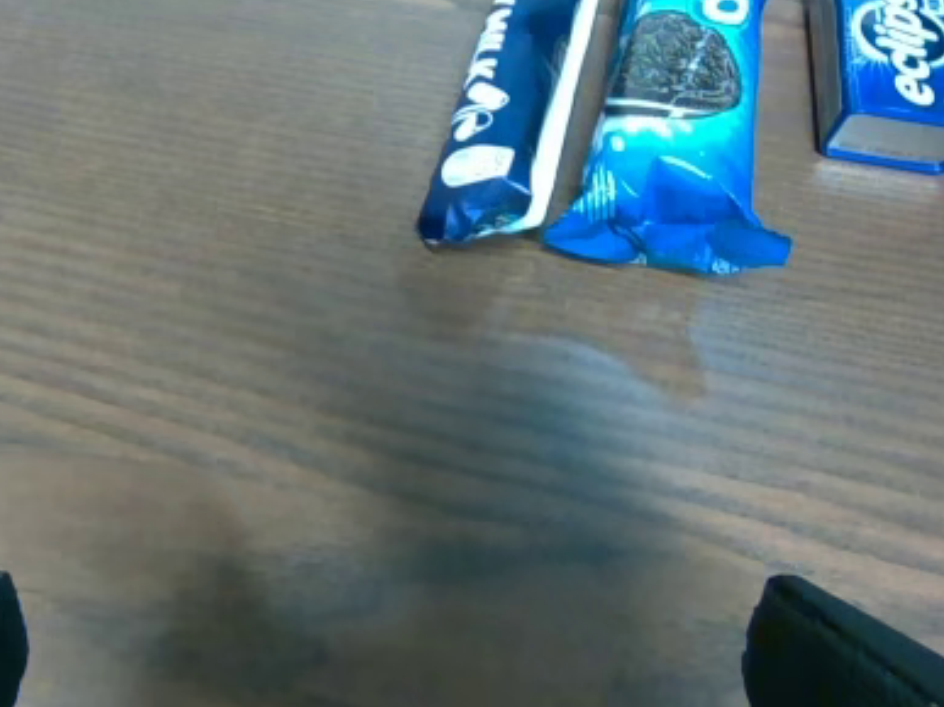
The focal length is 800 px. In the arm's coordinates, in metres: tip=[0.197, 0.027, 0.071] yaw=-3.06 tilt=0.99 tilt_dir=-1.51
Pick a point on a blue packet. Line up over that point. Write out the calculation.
Blue packet: at (496, 176)
Going straight down, the gripper lands at: (363, 699)
Error right in the image: about 0.033 m
Error up in the image: about 0.123 m
Image right, in the arm's axes = (cos(yaw), sin(yaw)) = (cos(-3.06), sin(-3.06)) = (-0.997, -0.082)
Image up, in the arm's axes = (-sin(yaw), cos(yaw)) = (0.082, -0.997)
Move = error right * image right + error up * image up = 0.033 * (-0.997, -0.082) + 0.123 * (0.082, -0.997) = (-0.023, -0.125) m
Target = tip + move = (0.197, 0.027) + (-0.023, -0.125) = (0.174, -0.098) m
Length of the move = sqrt((-0.023)^2 + (-0.125)^2) = 0.127 m
Lined up to begin with (within 0.02 m)? 0.127 >= 0.02, so no
